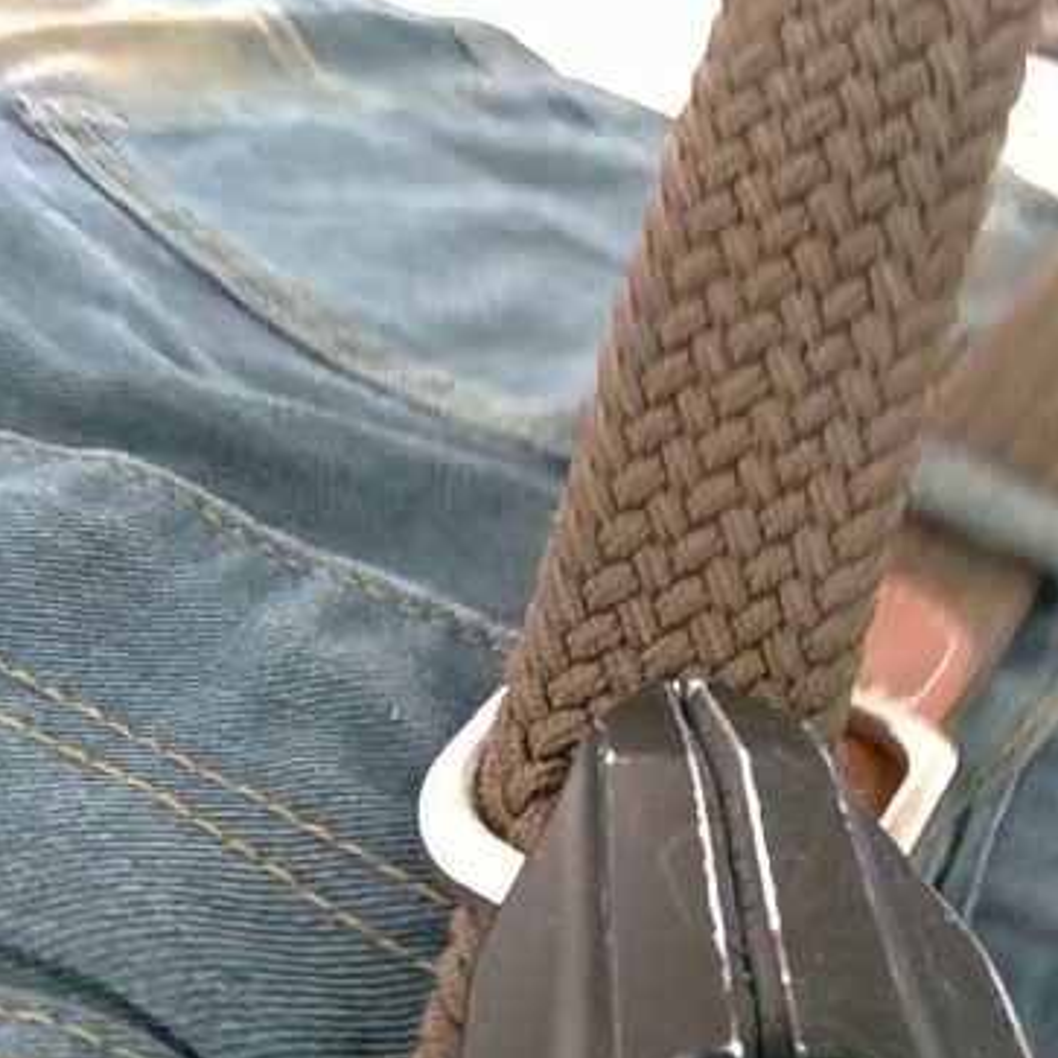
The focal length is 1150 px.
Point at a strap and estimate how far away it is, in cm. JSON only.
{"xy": [779, 342], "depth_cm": 9.5}
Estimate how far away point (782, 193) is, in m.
0.095
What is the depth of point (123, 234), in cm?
21.8
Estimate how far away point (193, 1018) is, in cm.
9.3
